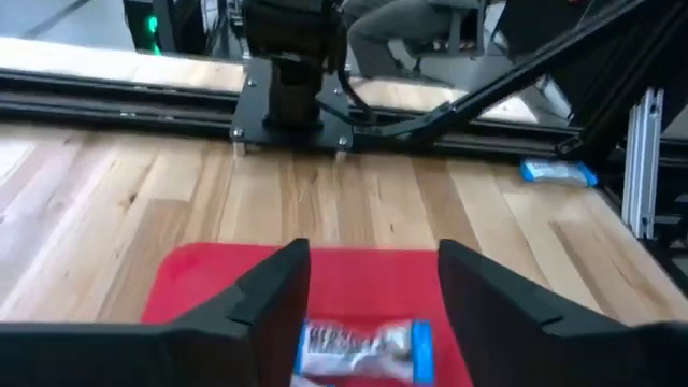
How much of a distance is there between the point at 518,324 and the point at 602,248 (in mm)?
355

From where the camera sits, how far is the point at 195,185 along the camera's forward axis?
322 mm

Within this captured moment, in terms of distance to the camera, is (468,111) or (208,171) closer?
(208,171)

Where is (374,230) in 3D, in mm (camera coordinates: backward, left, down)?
(-315, -26, 31)

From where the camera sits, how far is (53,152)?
0.33 m

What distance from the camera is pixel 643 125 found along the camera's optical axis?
0.36 metres

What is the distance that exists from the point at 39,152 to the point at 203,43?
181.0cm

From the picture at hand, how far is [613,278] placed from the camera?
31.5cm

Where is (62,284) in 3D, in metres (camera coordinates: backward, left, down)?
(-0.238, 0.196, 0.061)

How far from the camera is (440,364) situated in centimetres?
22.2

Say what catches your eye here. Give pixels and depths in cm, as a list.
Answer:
- blue bar (360,349): 21.0 cm

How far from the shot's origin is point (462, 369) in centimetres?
22.0

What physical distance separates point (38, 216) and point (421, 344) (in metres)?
0.30

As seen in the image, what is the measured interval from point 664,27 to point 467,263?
397 millimetres

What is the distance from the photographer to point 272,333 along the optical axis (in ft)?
0.22

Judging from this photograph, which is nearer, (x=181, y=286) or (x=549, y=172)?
(x=181, y=286)

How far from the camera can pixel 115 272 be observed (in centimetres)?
25.0

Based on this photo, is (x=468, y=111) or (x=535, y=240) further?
(x=468, y=111)
